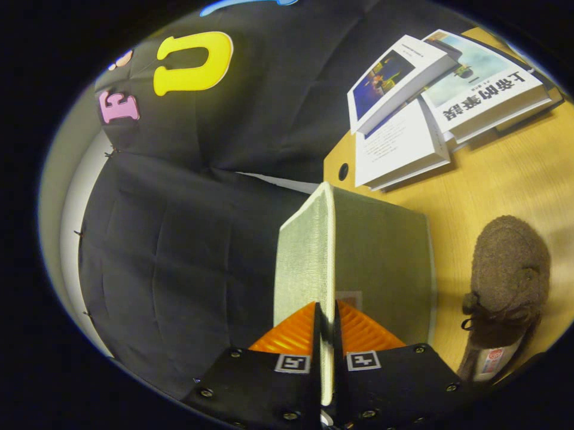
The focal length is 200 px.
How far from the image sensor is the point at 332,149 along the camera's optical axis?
70.1 centimetres

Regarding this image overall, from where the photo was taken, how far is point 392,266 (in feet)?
0.574

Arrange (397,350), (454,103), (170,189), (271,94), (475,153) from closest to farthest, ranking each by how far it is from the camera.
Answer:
(397,350) → (454,103) → (475,153) → (271,94) → (170,189)

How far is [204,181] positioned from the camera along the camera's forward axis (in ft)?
3.022

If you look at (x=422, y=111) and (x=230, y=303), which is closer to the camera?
(x=422, y=111)

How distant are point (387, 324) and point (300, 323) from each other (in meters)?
0.112

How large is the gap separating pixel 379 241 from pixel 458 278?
12.4 cm

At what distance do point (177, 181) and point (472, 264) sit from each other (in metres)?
1.120

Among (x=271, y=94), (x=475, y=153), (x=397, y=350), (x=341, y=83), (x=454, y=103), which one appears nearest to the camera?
(x=397, y=350)

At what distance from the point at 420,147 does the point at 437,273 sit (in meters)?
0.188

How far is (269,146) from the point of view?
29.47 inches

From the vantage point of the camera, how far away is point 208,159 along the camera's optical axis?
87.6cm

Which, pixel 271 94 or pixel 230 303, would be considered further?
pixel 230 303

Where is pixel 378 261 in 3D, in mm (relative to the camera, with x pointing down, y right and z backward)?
(53, 88, -171)

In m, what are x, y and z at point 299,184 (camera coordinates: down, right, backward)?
(-0.174, 0.061, -0.974)

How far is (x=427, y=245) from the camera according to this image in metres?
0.207

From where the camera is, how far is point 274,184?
96.6 centimetres

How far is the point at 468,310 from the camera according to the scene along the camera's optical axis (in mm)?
119

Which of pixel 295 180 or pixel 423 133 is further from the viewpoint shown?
pixel 295 180

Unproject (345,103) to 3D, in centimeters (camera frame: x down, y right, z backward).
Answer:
(-39.2, 15.4, -48.6)

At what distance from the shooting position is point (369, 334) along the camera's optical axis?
0.081 metres

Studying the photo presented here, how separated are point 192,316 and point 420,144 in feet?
3.248

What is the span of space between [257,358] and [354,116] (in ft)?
1.263
